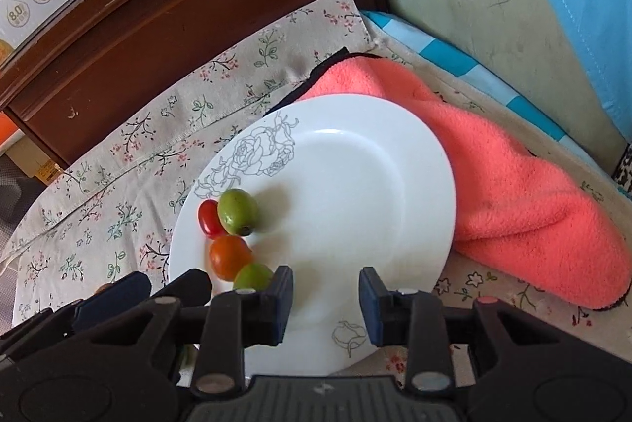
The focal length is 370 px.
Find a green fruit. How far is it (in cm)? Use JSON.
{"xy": [238, 210], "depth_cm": 23.6}
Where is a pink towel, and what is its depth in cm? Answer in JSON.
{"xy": [525, 221], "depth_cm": 16.6}
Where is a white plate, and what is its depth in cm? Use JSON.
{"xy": [350, 180], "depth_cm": 23.8}
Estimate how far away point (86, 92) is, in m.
0.332
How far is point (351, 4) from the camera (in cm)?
35.9
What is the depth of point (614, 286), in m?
0.143
